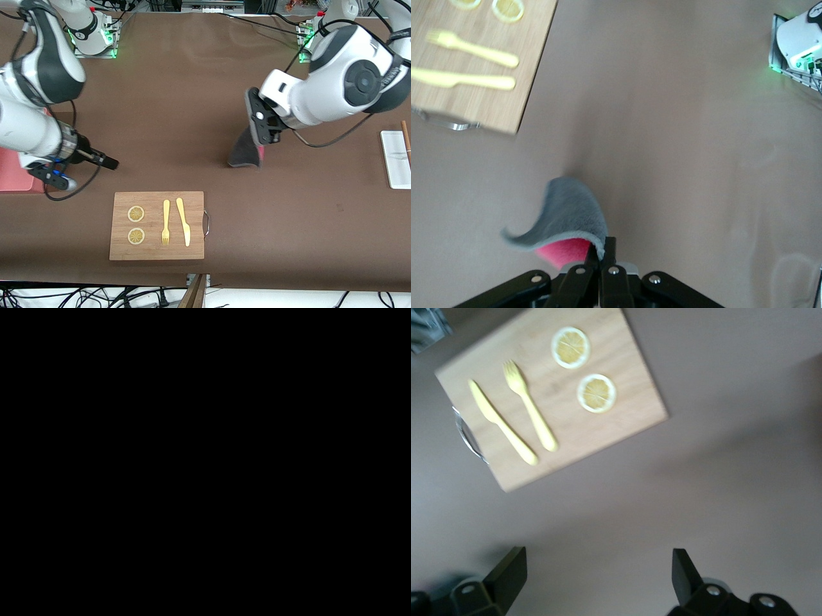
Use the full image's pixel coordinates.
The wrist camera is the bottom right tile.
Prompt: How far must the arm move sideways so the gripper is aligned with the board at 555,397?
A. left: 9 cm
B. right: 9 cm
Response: A.

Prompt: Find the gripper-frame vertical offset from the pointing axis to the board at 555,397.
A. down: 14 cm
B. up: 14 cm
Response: B.

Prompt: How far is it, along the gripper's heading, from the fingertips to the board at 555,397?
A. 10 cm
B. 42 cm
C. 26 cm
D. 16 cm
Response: C.

